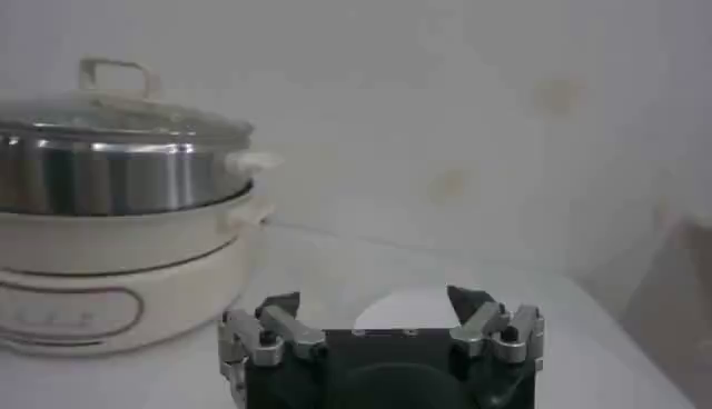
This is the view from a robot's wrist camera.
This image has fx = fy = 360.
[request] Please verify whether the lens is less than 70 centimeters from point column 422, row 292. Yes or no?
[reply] yes
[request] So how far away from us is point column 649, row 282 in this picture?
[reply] 66.7 centimeters
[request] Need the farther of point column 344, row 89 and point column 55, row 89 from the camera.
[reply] point column 55, row 89
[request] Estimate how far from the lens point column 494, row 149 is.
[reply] 65.3 centimeters
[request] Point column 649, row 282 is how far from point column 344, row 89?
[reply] 67.1 centimeters
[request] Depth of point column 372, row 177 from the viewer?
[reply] 69.5 centimeters
